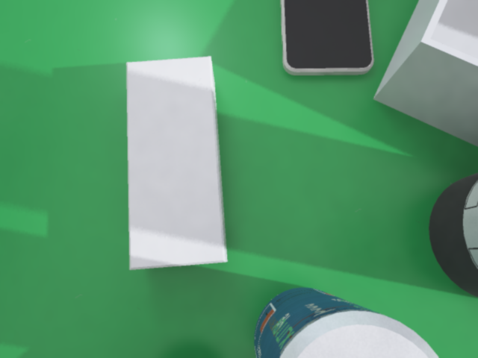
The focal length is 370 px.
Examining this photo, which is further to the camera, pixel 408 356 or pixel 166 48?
pixel 166 48

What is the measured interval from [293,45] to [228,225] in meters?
0.144

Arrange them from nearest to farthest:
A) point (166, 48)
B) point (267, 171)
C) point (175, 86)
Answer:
1. point (175, 86)
2. point (267, 171)
3. point (166, 48)

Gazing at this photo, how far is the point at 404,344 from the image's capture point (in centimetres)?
12.7

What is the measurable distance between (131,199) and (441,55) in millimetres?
198

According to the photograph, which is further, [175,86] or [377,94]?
[377,94]

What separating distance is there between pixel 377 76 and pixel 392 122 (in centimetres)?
3.8

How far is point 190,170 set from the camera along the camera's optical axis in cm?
22.7

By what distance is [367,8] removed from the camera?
28.5cm

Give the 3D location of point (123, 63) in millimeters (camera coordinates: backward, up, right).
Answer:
(-284, 90, -89)

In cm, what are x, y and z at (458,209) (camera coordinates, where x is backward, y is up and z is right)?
(-22.5, -1.9, 13.4)

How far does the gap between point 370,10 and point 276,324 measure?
0.253 meters

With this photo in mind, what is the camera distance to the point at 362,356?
0.413 feet

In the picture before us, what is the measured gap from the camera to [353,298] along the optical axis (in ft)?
0.809

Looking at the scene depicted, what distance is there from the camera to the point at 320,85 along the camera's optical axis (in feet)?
0.919

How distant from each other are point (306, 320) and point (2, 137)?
0.835ft

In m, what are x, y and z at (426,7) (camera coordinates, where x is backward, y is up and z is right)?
(-0.245, 0.115, 0.125)

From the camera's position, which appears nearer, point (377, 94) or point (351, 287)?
point (351, 287)

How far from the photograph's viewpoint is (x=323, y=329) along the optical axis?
0.423ft

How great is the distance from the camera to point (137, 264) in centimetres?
21.5

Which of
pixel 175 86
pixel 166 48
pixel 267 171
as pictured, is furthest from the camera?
pixel 166 48

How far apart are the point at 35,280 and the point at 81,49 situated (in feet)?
0.574

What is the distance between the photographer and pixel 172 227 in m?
0.219
